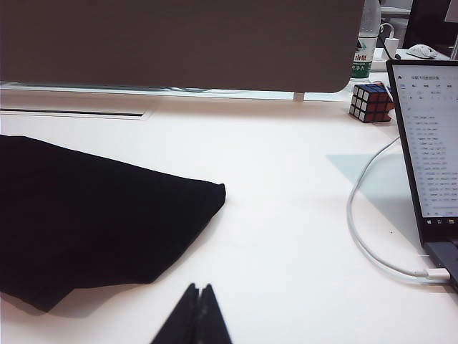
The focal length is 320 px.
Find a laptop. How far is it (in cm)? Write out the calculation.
Pixel: (428, 143)
Endpoints: (422, 60), (422, 246)
Size in pixels = 246 - 60 = 186 px
True size ≈ 20.8 cm
Depth = focal length * true size / size in pixels = 320 * 20.8 / 186 = 35.8 cm
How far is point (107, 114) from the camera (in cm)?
63.6
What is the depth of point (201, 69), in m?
0.69
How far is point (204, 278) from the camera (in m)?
0.29
